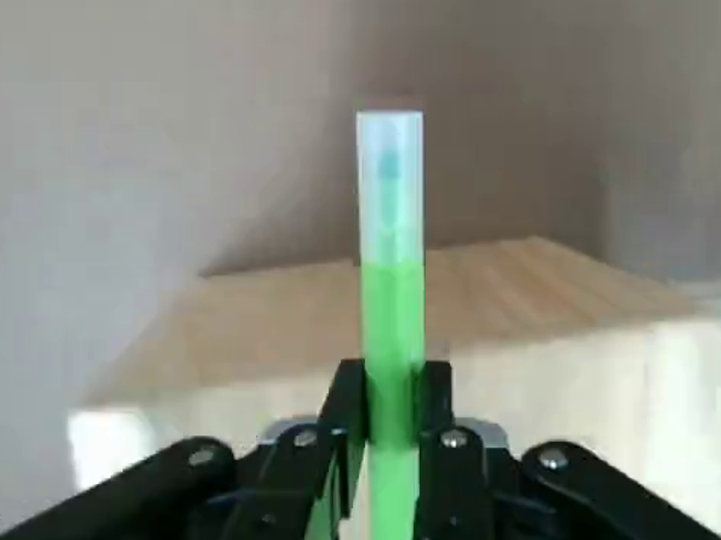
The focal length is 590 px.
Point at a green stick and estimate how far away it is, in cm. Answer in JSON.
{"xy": [390, 268], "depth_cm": 13.7}
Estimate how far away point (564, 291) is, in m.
0.302
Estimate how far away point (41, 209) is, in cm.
38.7
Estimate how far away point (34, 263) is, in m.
0.390
